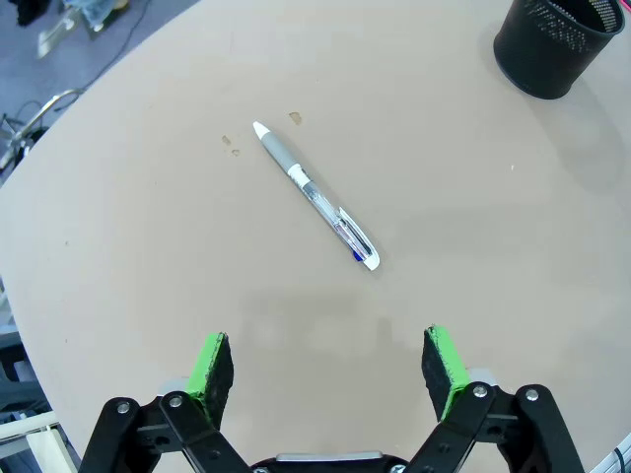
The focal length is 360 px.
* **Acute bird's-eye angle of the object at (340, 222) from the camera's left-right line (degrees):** 51 degrees
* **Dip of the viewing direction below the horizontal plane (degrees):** 79 degrees
